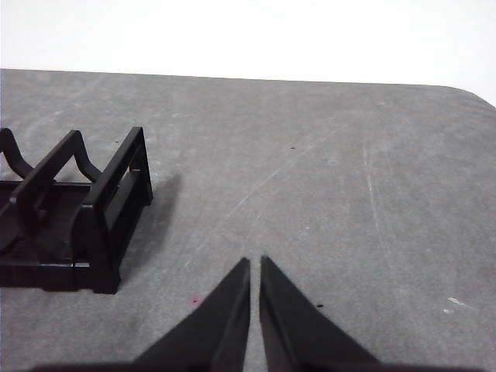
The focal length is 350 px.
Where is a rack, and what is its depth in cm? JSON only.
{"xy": [85, 222], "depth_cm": 21.8}
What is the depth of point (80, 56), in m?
0.671
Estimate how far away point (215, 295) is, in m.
0.092
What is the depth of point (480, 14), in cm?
63.3
